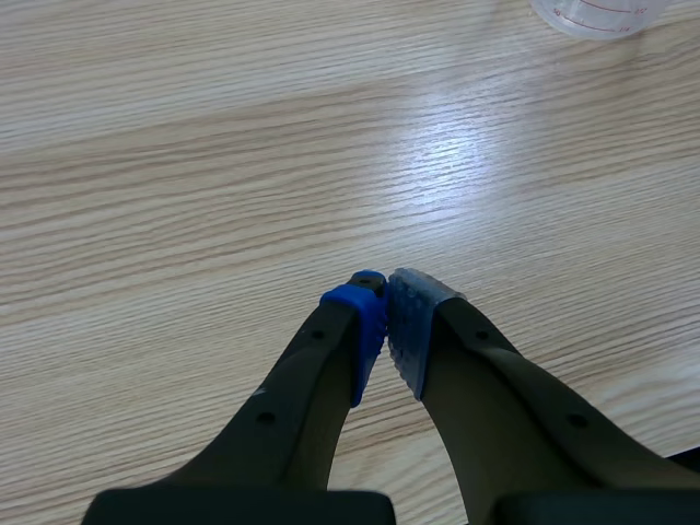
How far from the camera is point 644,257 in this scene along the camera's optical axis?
0.197 m

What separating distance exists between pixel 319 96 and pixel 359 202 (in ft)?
0.196

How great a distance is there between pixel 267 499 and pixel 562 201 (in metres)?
0.200

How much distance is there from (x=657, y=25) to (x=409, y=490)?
0.271 m

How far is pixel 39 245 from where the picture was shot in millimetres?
187

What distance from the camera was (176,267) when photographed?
0.188 metres

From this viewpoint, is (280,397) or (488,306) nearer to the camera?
(280,397)

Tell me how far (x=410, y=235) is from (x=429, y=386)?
0.100 metres

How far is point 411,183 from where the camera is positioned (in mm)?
202

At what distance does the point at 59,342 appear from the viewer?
17.7cm

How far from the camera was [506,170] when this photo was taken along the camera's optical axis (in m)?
0.206

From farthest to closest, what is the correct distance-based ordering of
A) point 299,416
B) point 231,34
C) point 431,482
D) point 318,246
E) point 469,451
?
point 231,34 > point 318,246 > point 431,482 > point 469,451 > point 299,416

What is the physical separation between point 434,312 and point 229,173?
0.138m

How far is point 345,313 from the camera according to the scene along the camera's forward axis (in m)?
0.100

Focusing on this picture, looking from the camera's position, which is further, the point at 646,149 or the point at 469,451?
the point at 646,149

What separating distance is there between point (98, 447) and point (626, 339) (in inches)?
8.84

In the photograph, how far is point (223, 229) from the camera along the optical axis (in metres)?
0.193

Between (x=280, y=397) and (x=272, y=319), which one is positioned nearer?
(x=280, y=397)

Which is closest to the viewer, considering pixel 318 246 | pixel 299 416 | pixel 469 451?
pixel 299 416

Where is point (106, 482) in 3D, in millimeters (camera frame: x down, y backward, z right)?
(82, -165, -96)

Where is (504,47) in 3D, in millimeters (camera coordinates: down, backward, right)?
(-118, -224, 79)

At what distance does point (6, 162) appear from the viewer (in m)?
0.197

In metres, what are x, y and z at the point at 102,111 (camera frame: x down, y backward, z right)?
(-0.078, -0.205, -0.121)
